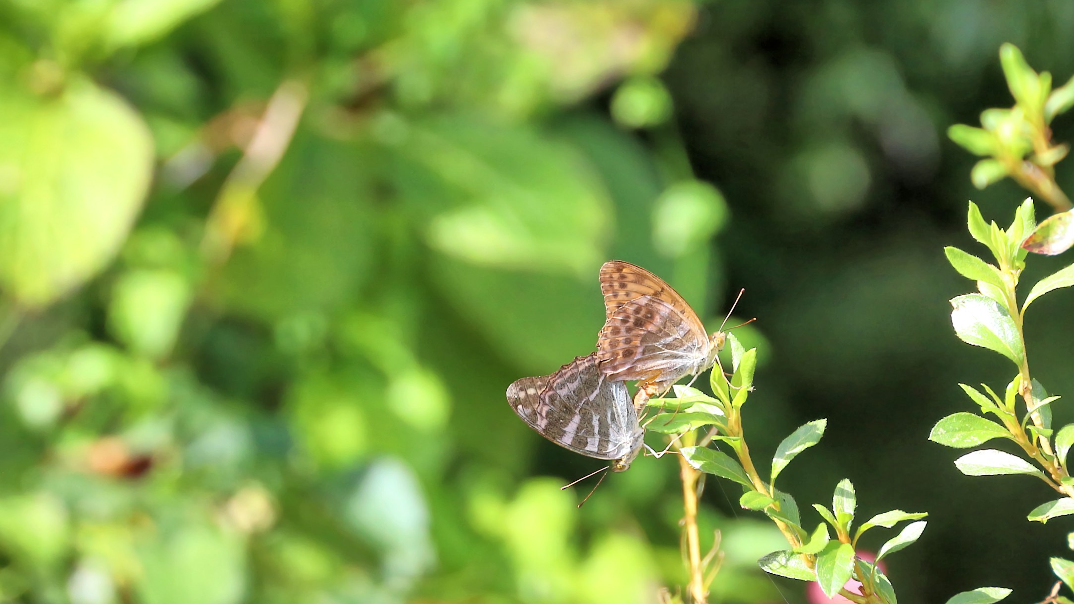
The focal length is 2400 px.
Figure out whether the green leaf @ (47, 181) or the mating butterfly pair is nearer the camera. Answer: The mating butterfly pair.
